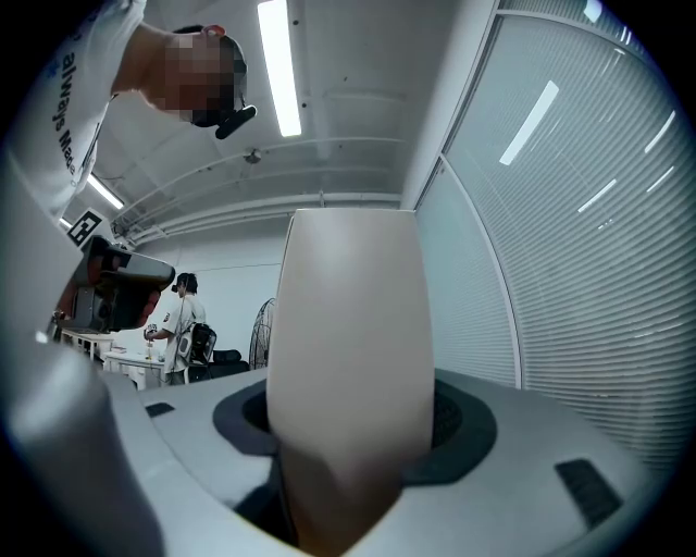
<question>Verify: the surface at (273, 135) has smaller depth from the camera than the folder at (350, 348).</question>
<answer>No.</answer>
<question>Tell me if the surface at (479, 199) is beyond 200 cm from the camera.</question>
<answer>No.</answer>
